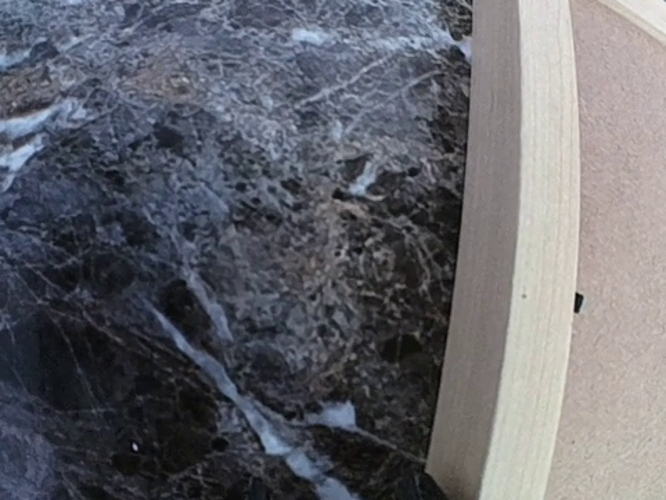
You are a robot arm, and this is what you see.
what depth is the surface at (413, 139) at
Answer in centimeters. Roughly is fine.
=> Approximately 12 cm.
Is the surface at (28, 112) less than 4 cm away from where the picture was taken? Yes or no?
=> no
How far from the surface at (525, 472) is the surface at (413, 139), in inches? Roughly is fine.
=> Roughly 3 in.
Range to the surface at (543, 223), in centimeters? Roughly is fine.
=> The camera is 10 cm from the surface at (543, 223).
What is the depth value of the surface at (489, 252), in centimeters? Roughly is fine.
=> It's about 10 cm away.
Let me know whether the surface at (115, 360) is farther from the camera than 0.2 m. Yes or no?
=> no
